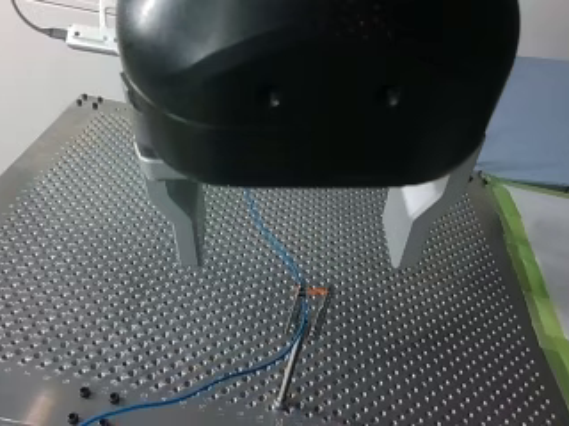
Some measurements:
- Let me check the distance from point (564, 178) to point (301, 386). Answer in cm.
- 81.5 centimetres
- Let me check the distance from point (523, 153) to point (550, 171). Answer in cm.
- 6.6 centimetres
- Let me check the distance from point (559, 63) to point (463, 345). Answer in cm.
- 103.6 centimetres
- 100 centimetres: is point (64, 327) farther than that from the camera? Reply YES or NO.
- NO
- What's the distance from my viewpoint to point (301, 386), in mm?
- 589 millimetres
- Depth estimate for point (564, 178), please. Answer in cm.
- 113.3 centimetres
